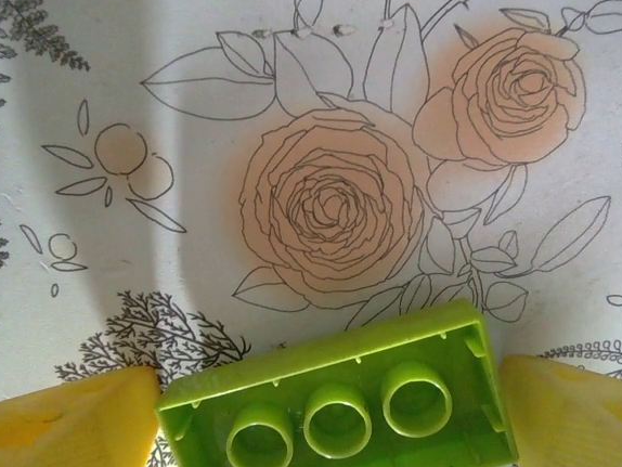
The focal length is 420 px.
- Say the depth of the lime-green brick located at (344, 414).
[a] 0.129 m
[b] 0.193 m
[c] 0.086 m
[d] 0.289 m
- c
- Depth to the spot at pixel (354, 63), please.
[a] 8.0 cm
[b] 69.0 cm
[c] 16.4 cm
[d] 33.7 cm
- a
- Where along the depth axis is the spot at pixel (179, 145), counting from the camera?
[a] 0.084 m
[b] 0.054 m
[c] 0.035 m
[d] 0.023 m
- a
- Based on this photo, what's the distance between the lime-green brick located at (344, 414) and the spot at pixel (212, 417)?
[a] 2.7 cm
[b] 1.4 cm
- a
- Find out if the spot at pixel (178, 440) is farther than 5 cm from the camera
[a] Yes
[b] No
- a
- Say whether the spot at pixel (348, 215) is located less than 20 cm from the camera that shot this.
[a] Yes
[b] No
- a
